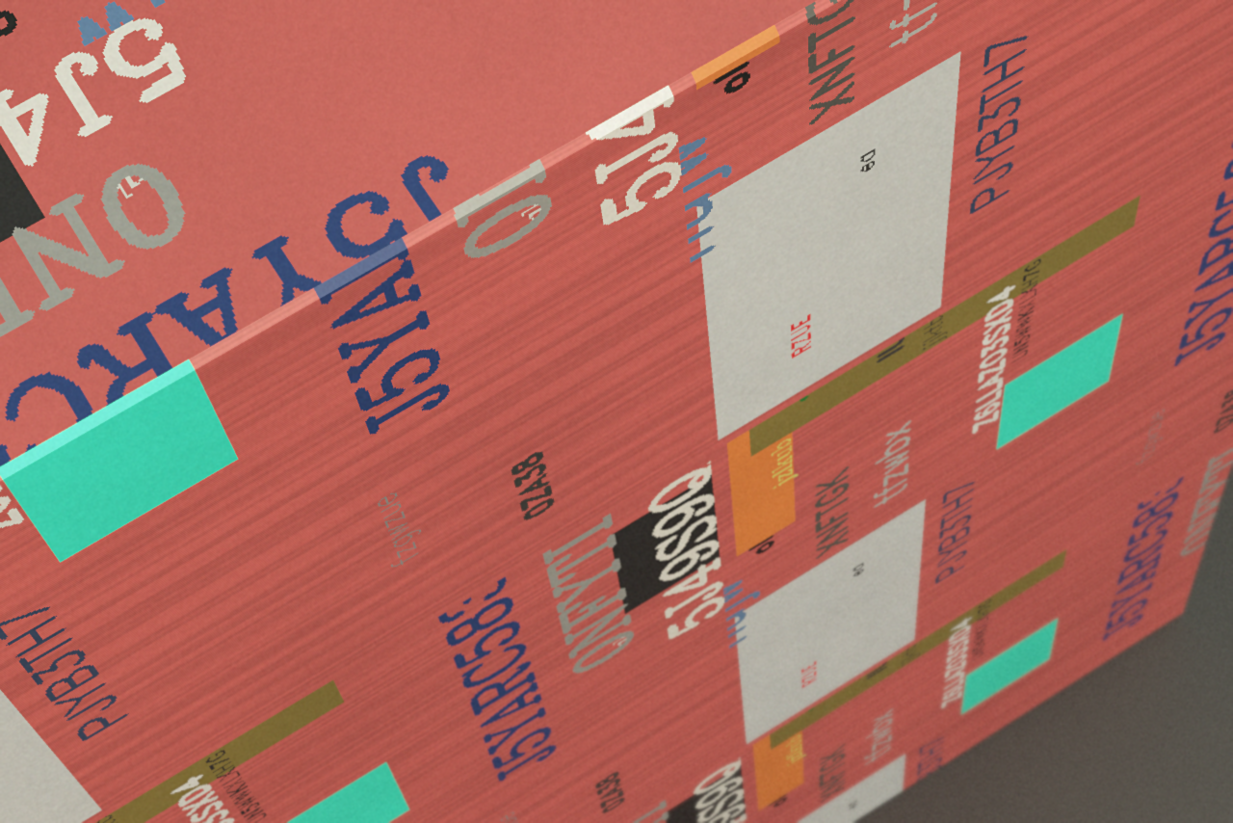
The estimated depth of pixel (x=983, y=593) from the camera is 42cm.
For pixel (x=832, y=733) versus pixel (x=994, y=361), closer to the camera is pixel (x=994, y=361).
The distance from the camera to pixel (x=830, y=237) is 29cm.
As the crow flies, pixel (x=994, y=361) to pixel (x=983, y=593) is 9cm.
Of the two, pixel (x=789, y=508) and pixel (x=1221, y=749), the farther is pixel (x=1221, y=749).
